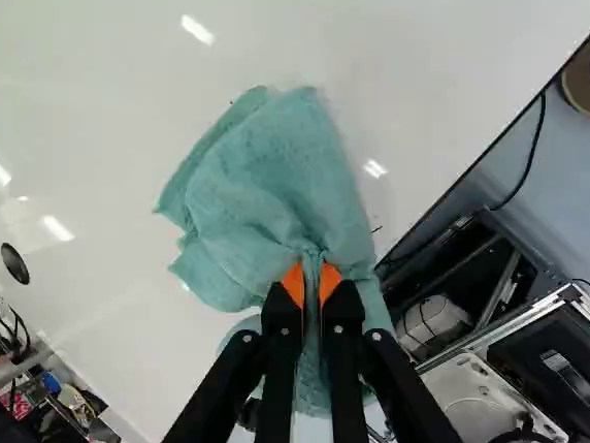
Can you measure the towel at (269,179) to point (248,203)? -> The distance is about 2.5 centimetres.
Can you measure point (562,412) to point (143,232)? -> The distance is about 74.7 centimetres.
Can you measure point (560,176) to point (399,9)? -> The distance is about 92.7 centimetres.
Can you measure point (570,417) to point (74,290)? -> The distance is about 89.0 centimetres.
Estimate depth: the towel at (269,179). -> Around 18.8 centimetres.
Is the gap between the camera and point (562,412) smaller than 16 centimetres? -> no
